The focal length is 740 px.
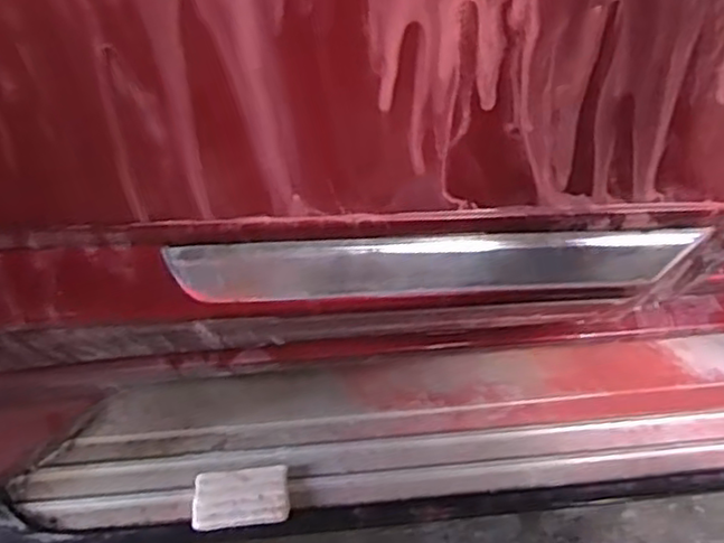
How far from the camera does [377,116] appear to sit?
0.355 m

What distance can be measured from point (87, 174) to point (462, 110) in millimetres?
183

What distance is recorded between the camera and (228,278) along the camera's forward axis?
397 mm

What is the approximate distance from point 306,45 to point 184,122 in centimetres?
6.9

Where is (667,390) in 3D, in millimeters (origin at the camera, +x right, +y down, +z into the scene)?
(285, 111, 668)

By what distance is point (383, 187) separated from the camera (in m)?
0.382

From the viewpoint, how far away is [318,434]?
0.644 metres

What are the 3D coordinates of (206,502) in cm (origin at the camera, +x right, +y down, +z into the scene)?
(-12.6, 18.8, 59.7)

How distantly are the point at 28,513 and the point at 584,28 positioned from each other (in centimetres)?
55.2

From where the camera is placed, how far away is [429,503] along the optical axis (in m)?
0.600

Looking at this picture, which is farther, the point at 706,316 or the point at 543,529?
the point at 543,529

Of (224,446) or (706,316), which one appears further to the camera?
(224,446)

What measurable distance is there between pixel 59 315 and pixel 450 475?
0.356 m

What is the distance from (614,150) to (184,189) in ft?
0.721

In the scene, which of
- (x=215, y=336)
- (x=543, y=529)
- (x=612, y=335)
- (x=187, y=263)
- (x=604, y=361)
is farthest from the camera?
(x=543, y=529)

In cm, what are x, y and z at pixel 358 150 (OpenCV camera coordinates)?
(-0.1, -5.9, 36.8)

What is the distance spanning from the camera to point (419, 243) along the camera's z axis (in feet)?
1.337

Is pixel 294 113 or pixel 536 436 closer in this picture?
pixel 294 113

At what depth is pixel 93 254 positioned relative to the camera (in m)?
0.391

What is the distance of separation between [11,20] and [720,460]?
0.613 m

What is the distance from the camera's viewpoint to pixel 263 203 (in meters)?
0.382

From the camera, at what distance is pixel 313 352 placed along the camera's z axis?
1.720 ft

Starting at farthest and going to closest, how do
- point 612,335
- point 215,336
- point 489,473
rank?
1. point 489,473
2. point 612,335
3. point 215,336
